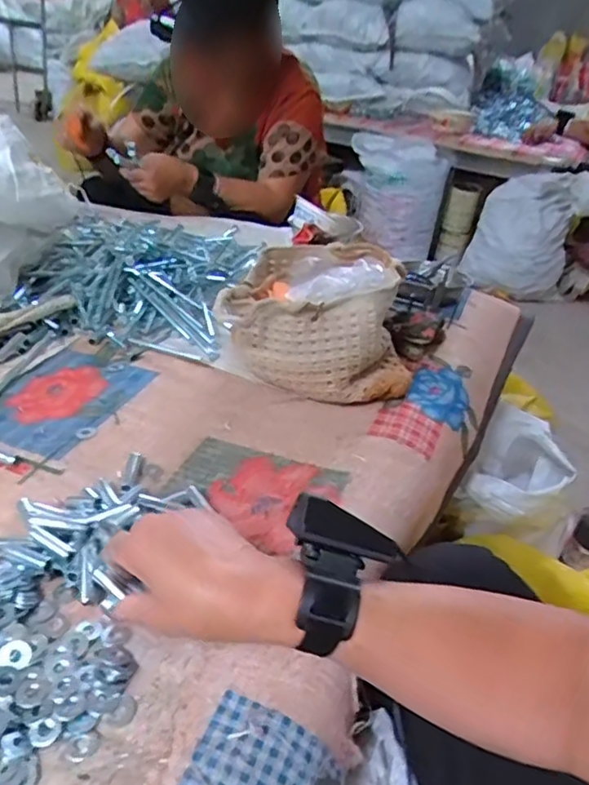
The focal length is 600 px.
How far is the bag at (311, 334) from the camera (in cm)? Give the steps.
Edge pixels: (214, 305), (392, 305)
Actual size ≈ 20.7 cm
Apparent size = 392 − 214 = 178 px
Distance = focal length × actual size ÷ apparent size = 600 × 20.7 ÷ 178 = 69.8 cm
